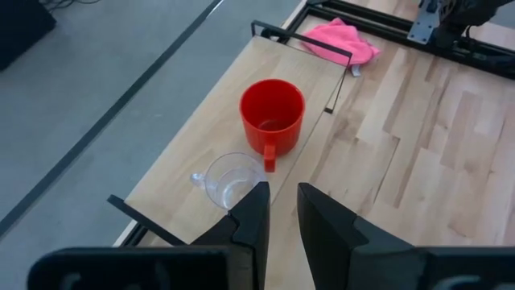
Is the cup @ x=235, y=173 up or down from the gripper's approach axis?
Shift down.

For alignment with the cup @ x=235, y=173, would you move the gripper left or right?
The answer is left.

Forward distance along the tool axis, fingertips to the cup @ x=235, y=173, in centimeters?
25.6 centimeters in the pointing direction.

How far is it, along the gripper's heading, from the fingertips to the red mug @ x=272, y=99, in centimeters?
Roughly 29.1 centimeters.

